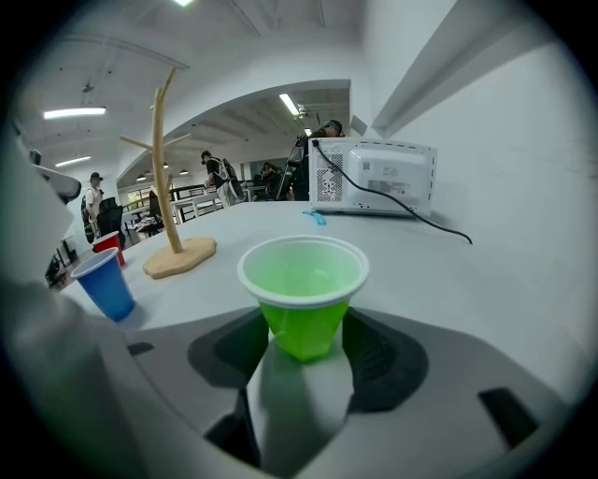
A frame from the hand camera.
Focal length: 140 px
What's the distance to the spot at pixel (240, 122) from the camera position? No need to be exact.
351 cm
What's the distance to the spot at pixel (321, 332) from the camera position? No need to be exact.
7 cm
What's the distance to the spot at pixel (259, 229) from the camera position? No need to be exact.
37 cm
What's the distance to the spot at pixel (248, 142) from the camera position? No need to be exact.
451 cm
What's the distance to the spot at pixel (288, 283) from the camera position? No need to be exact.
10 cm
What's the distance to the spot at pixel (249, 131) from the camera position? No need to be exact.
426 cm
